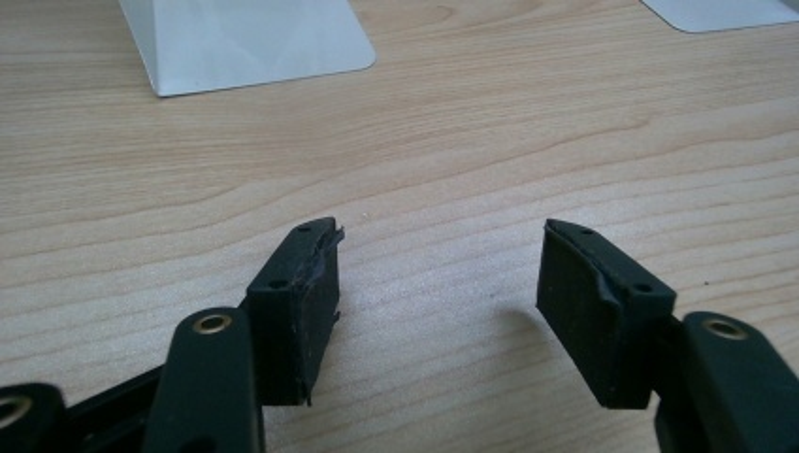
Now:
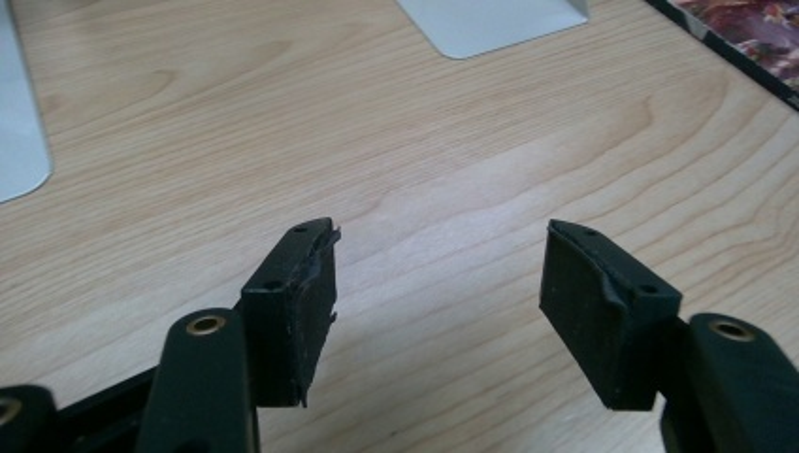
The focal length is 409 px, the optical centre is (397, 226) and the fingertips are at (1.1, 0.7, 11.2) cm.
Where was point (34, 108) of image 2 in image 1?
[355, 16]
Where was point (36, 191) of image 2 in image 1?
[368, 69]
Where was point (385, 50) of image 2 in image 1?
[623, 17]
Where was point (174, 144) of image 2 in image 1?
[465, 55]
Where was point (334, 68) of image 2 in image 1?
[582, 24]
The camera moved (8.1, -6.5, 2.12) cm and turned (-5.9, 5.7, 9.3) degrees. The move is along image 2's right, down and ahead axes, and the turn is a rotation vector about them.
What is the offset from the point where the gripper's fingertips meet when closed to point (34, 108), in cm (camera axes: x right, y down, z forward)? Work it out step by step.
Same point in image 1: (355, 16)
Lens distortion: small
With the camera's turn undone = (355, 16) rotated by (5.9, -5.7, -9.3) degrees = (270, -31)
Parallax in x = 270 - 34 = 236 px
Pixels from centre = 270 - 397 = -127 px
Depth = (focal length · move right - pixels from centre · move ahead) / parallax = (409 · 8.1 - (-127) · 2.12) / 236 = (3312.9 - (-269.24)) / 236 = 3582.14 / 236 = 15.2 cm
Right of the camera = (x - centre x) · depth / focal length = (34 - 397) · 15.2 / 409 = -13.5 cm
Down from the camera = (y - centre y) · depth / focal length = (108 - 226) · 15.2 / 409 = -4.4 cm
From the fingertips = (right, down, depth) - fingertips = (-13.5, -4.4, 15.2) - (1.1, 0.7, 11.2) = (-14.6, -5.1, 4.0) cm
Would closing now pinch that exact spot? no
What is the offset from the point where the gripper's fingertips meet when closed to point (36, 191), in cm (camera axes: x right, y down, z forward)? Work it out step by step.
Same point in image 1: (368, 69)
Lens distortion: small
With the camera's turn undone = (368, 69) rotated by (5.9, -5.7, -9.3) degrees = (294, 26)
Parallax in x = 294 - 36 = 258 px
Pixels from centre = 294 - 397 = -103 px
Depth = (focal length · move right - pixels from centre · move ahead) / parallax = (409 · 8.1 - (-103) · 2.12) / 258 = (3312.9 - (-218.36)) / 258 = 3531.26 / 258 = 13.7 cm
Right of the camera = (x - centre x) · depth / focal length = (36 - 397) · 13.7 / 409 = -12.1 cm
Down from the camera = (y - centre y) · depth / focal length = (191 - 226) · 13.7 / 409 = -1.2 cm
From the fingertips = (right, down, depth) - fingertips = (-12.1, -1.2, 13.7) - (1.1, 0.7, 11.2) = (-13.2, -1.9, 2.5) cm
Would closing now pinch that exact spot? no
